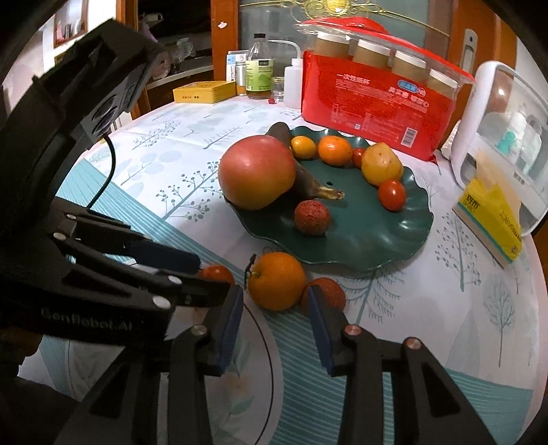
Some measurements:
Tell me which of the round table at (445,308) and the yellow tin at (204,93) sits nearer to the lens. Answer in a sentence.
In the depth comparison of the round table at (445,308) and the yellow tin at (204,93), the closer one is the round table.

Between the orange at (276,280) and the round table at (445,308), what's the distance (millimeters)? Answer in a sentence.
Measured in 3D, the distance from the orange at (276,280) to the round table at (445,308) is 170 mm.

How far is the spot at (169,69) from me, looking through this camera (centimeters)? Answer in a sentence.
Measured from the camera, the spot at (169,69) is 97.6 cm away.

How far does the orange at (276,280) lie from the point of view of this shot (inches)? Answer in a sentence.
The orange at (276,280) sits 5.0 in from the camera.

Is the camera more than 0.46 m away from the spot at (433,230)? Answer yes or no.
no

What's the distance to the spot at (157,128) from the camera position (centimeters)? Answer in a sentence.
The depth of the spot at (157,128) is 36.6 cm.

